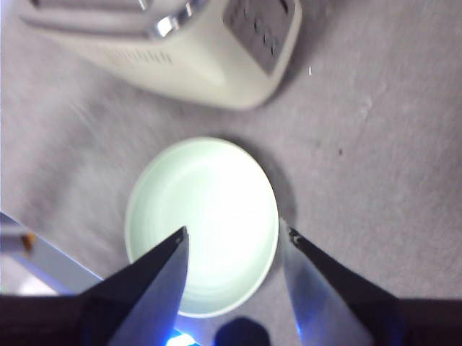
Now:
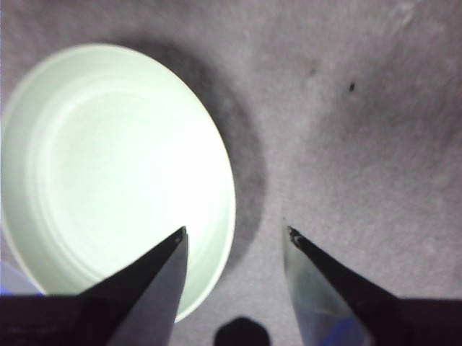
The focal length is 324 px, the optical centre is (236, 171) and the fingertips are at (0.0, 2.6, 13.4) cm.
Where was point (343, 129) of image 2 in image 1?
[337, 175]
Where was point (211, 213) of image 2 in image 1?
[262, 232]
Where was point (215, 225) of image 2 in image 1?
[264, 242]
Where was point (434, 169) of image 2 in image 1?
[393, 192]
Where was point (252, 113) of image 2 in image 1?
[285, 170]
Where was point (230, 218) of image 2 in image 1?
[275, 236]
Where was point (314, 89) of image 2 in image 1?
[319, 155]
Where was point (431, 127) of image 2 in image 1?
[386, 170]
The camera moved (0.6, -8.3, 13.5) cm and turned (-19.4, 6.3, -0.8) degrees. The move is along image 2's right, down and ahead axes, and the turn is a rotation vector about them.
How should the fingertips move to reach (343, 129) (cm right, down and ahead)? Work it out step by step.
Match in image 1: (337, 175)
Lens distortion: small
Without the rotation = (337, 175) rotated by (19.4, -6.3, 0.8) degrees = (304, 64)
Disparity in y = 64 − 129 = -65 px
Pixels from centre = 64 − 171 = -107 px
Depth = (focal length × move down − pixels from centre × move ahead) / disparity = (324 × (-8.3) − (-107) × 13.5) / (-65) = (-2689.2 − (-1444.5)) / (-65) = -1244.7 / (-65) = 19.1 cm
Right of the camera = (x − centre x) × depth / focal length = (343 − 236) × 19.1 / 324 = 6.3 cm
Down from the camera = (y − centre y) × depth / focal length = (129 − 171) × 19.1 / 324 = -2.5 cm
From the fingertips = (right, down, depth) − fingertips = (6.3, -2.5, 19.1) − (0.0, 2.6, 13.4) = (6.3, -5.1, 5.7) cm
Would closing now pinch that exact spot? no
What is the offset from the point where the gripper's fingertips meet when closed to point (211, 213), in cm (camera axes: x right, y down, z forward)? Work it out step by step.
Match in image 1: (262, 232)
Lens distortion: small
Without the rotation = (262, 232) rotated by (19.4, -6.3, 0.8) degrees = (226, 121)
Disparity in y = 121 − 213 = -92 px
Pixels from centre = 121 − 171 = -50 px
Depth = (focal length × move down − pixels from centre × move ahead) / disparity = (324 × (-8.3) − (-50) × 13.5) / (-92) = (-2689.2 − (-675)) / (-92) = -2014.2 / (-92) = 21.9 cm
Right of the camera = (x − centre x) × depth / focal length = (211 − 236) × 21.9 / 324 = -1.7 cm
Down from the camera = (y − centre y) × depth / focal length = (213 − 171) × 21.9 / 324 = 2.8 cm
From the fingertips = (right, down, depth) − fingertips = (-1.7, 2.8, 21.9) − (0.0, 2.6, 13.4) = (-1.7, 0.2, 8.5) cm
Would closing now pinch that exact spot? no
